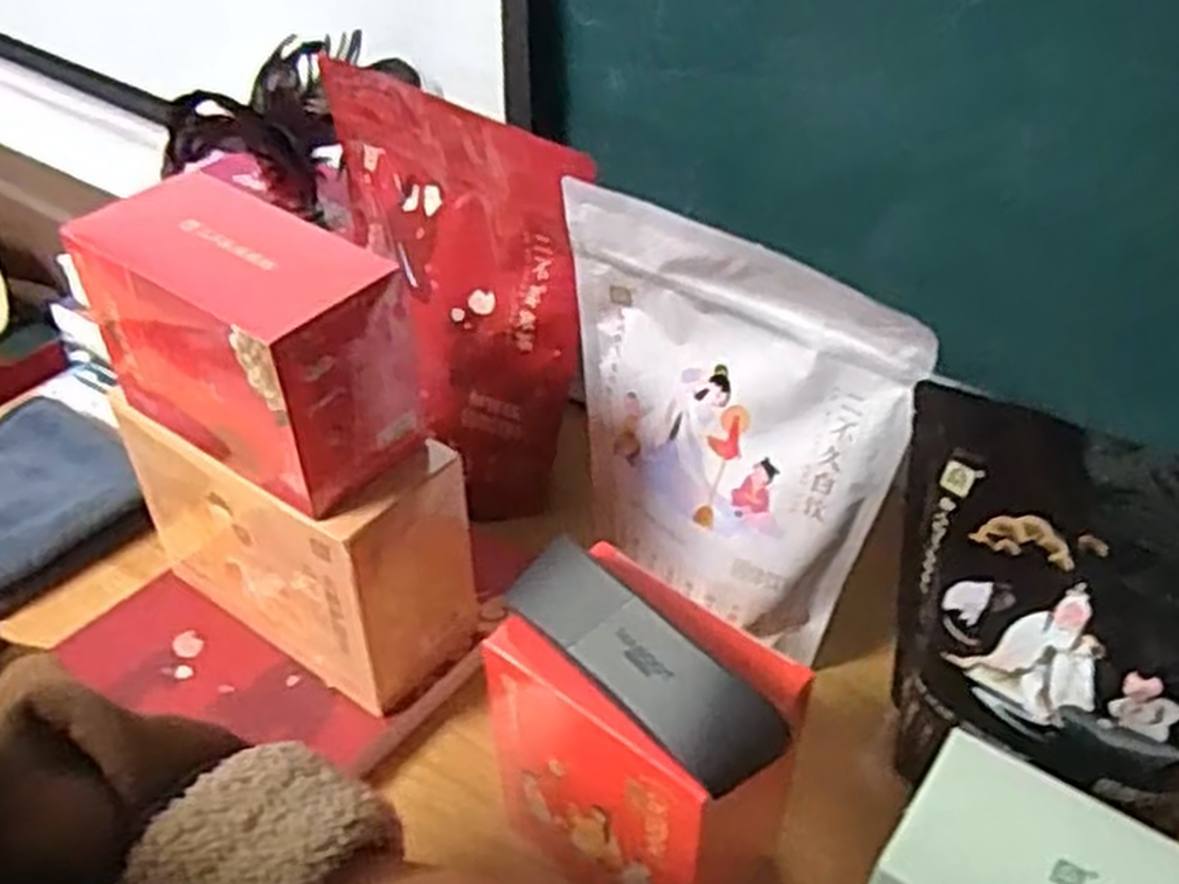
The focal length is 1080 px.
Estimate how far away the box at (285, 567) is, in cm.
63.5
